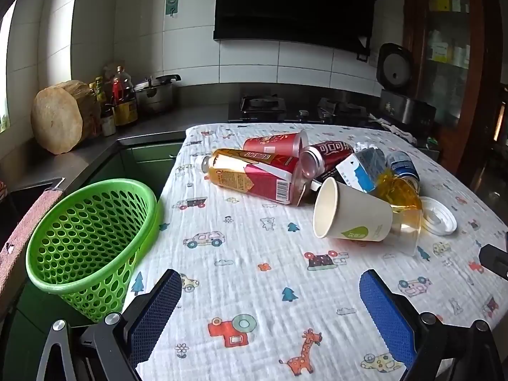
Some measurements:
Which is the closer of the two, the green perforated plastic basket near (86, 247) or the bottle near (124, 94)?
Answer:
green perforated plastic basket
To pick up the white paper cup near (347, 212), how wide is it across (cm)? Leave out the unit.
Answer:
5.7
